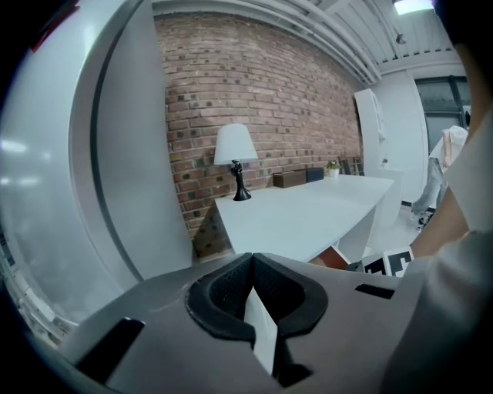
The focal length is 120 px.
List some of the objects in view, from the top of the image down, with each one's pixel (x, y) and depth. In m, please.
1. table lamp: [234, 145], 0.462 m
2. potted green plant: [333, 167], 0.852 m
3. dark blue box: [316, 174], 0.786 m
4. brown wooden box: [287, 179], 0.695 m
5. brown chair: [332, 258], 0.330 m

